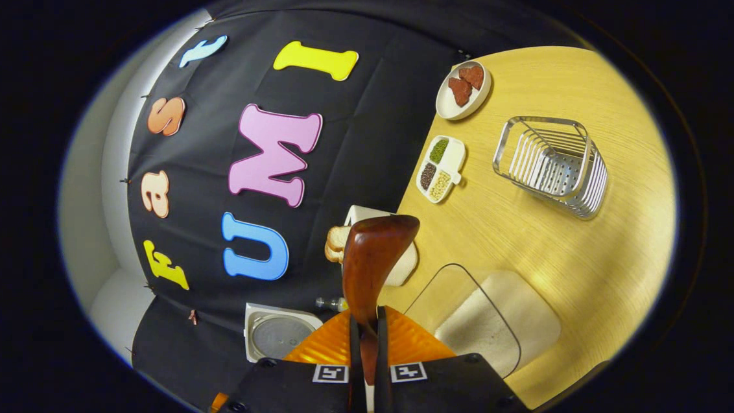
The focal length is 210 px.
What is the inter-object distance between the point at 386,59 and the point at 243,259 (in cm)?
106.6

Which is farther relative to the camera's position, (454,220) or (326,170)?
(326,170)

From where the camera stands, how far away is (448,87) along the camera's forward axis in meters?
0.438

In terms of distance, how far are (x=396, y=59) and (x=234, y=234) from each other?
99.3cm

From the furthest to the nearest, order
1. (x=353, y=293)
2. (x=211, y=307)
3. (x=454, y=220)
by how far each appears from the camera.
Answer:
(x=211, y=307), (x=454, y=220), (x=353, y=293)

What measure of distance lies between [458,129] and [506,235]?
11.58 inches

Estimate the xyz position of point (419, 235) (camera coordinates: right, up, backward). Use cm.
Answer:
(12.9, -7.8, -49.1)

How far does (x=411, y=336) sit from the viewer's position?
88 mm

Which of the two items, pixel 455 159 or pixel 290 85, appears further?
pixel 290 85

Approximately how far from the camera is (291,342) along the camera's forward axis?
16.72 inches

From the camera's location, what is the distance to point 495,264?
0.247m

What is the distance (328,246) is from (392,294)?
0.242m

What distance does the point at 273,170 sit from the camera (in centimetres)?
66.3

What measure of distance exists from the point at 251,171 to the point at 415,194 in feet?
1.848

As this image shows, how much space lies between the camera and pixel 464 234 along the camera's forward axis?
33.5 centimetres

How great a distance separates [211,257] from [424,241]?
0.916 metres

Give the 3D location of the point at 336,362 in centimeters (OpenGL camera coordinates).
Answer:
(-1.3, -7.8, -6.7)

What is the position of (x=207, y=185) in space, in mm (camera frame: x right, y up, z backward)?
(-639, 107, -648)

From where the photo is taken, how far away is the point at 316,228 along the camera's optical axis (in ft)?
2.517

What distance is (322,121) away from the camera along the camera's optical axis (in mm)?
626

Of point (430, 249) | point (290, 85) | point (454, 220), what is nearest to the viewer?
point (454, 220)

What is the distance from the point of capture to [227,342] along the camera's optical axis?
0.749 metres

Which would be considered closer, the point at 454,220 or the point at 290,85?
the point at 454,220
